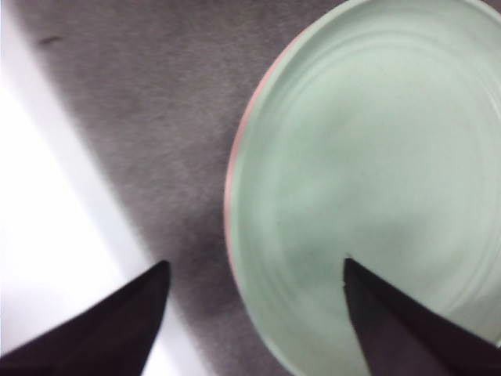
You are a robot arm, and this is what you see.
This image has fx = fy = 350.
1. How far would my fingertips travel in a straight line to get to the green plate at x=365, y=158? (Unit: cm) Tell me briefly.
10.7 centimetres in a straight line.
